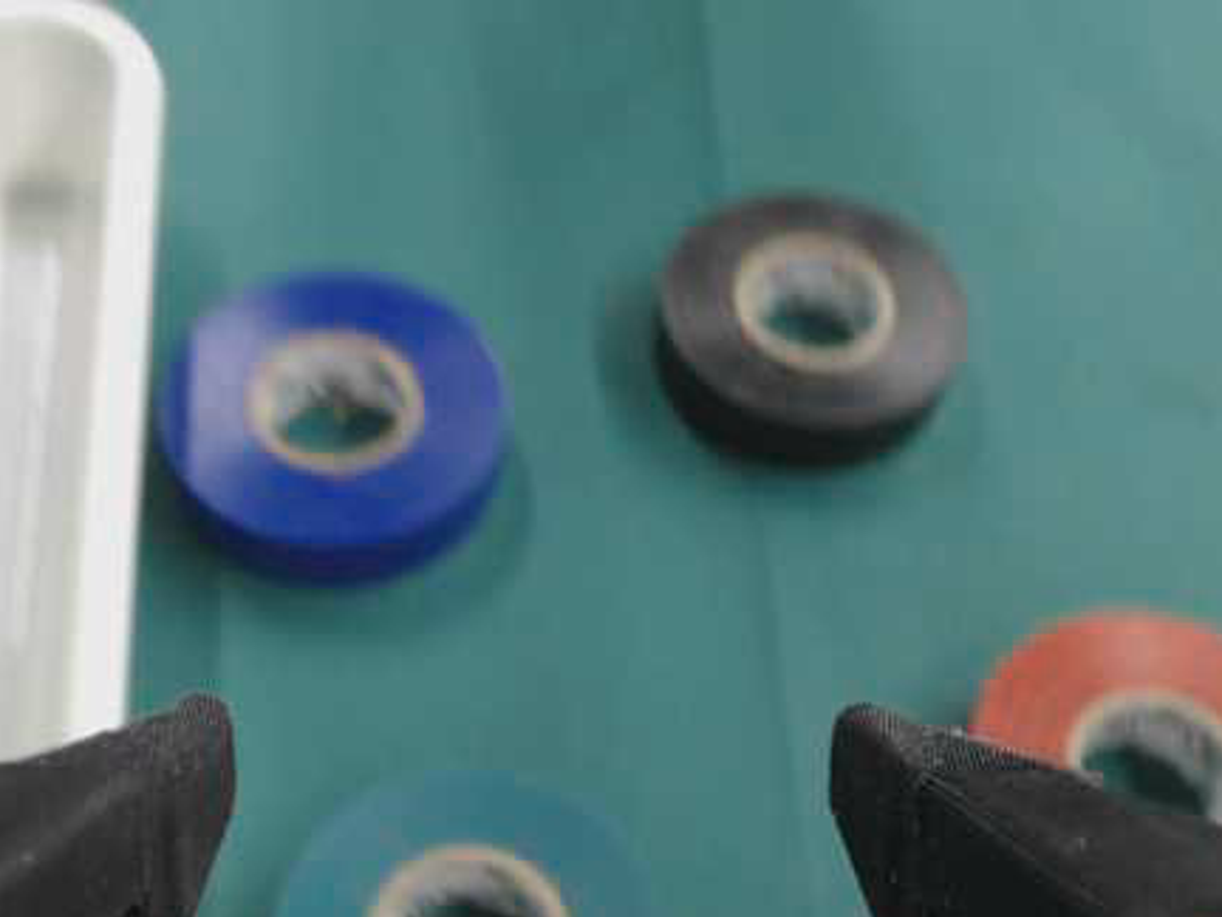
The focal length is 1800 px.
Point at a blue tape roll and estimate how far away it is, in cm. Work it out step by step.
Pixel: (304, 510)
Opposite edges: (159, 425), (499, 425)
Span in pixels = 499 - 159 = 340 px
Physical span ≈ 7.2 cm
Depth = focal length * physical span / span in pixels = 1800 * 7.2 / 340 = 38.1 cm
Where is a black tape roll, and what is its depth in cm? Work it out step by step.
Pixel: (813, 318)
Opposite edges: (660, 328), (963, 328)
Span in pixels = 963 - 660 = 303 px
Physical span ≈ 6.9 cm
Depth = focal length * physical span / span in pixels = 1800 * 6.9 / 303 = 41.0 cm
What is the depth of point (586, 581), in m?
0.388
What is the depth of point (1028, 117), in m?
0.468
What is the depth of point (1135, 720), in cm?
36.3
